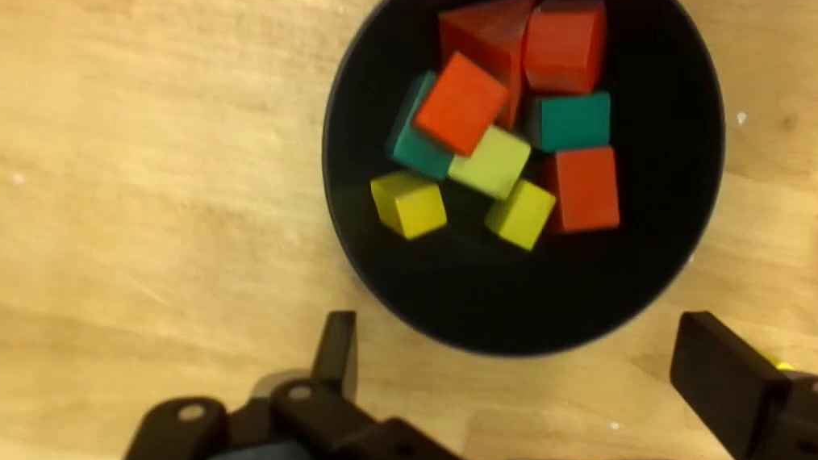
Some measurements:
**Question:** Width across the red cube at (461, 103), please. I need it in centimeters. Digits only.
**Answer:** 2.9

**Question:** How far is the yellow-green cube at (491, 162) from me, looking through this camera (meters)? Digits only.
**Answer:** 0.274

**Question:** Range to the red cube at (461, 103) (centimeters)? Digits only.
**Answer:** 24.9

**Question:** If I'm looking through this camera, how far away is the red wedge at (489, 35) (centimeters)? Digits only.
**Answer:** 25.3

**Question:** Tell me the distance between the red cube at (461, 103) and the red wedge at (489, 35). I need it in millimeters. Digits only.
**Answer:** 33

